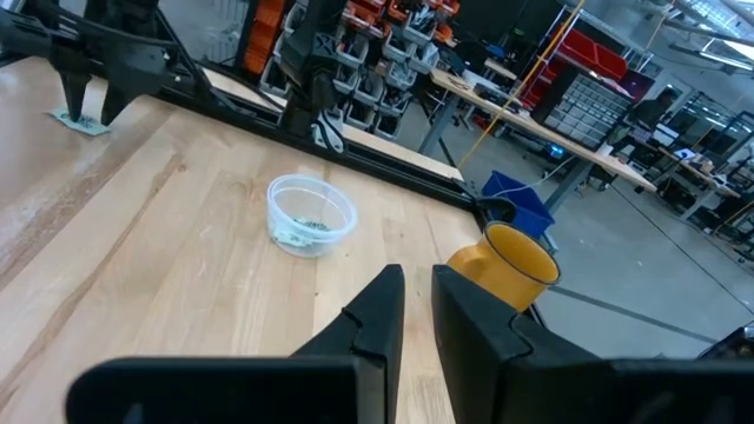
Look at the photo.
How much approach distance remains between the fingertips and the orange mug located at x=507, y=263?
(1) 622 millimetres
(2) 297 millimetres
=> 2
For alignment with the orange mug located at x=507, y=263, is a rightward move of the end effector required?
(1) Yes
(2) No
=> 1
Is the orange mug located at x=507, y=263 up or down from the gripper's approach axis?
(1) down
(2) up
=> 1
